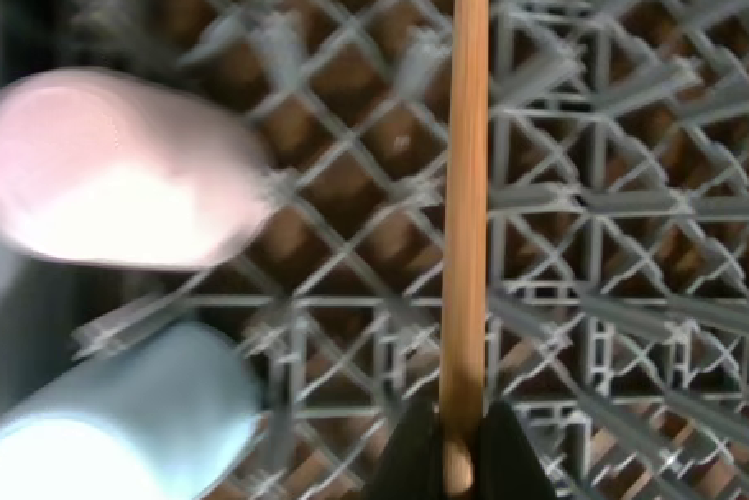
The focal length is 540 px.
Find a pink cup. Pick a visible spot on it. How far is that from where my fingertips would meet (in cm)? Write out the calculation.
Where the fingertips would meet: pixel (446, 429), depth ≈ 9.5 cm
Pink cup: pixel (117, 178), depth ≈ 15.7 cm
Forward = object depth - fingertip depth = 15.7 - 9.5 = 6.2 cm
Right of the fingertips ≈ -9.7 cm
Down from the fingertips ≈ -5.1 cm
Distance = √(forward² + right² + down²) = √(6.2² + (-9.7)² + (-5.1)²) = 12.6 cm
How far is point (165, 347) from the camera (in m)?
0.21
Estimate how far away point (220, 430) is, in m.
0.21
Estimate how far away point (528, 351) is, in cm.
28.6
